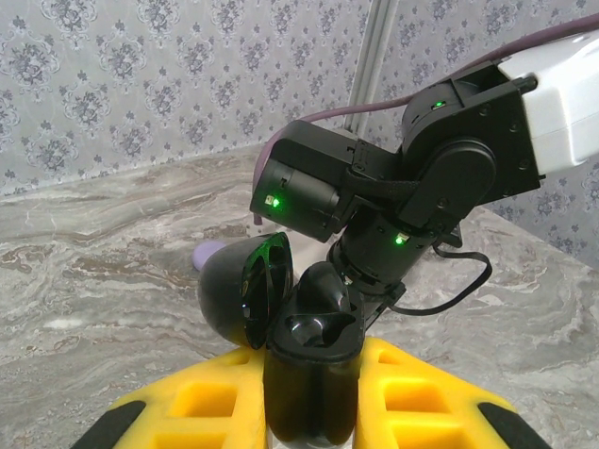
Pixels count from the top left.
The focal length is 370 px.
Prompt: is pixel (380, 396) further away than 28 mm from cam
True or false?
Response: True.

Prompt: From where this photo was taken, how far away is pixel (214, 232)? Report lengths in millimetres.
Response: 509 mm.

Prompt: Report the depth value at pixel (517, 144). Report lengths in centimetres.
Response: 18.4 cm.

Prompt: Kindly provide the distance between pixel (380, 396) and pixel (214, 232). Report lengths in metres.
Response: 0.467 m.

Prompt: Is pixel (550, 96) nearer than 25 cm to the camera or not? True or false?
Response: True.

